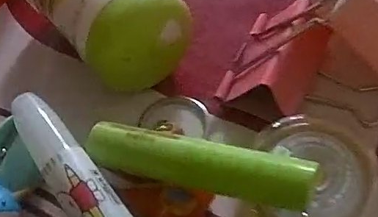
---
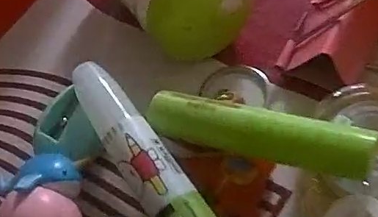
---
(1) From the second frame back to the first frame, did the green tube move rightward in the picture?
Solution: no
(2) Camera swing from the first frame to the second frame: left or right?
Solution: left
